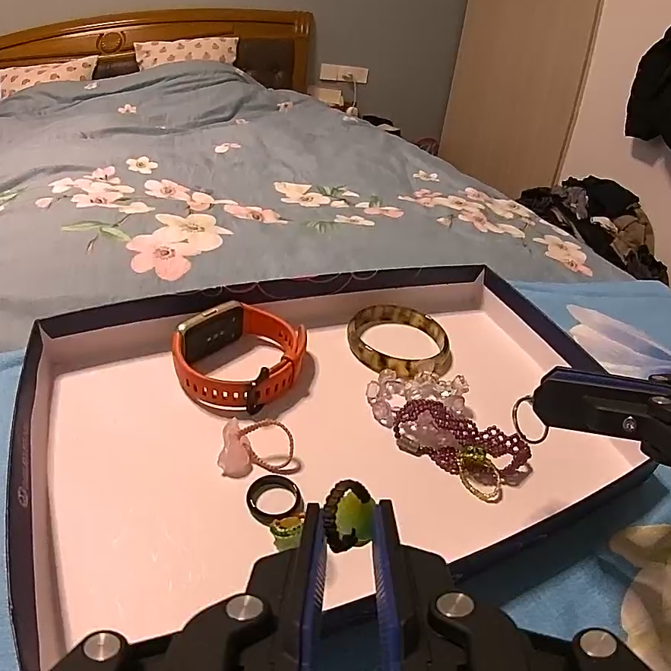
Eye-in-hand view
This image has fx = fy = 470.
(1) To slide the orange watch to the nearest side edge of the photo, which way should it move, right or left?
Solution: left
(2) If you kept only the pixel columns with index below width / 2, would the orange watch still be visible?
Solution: yes
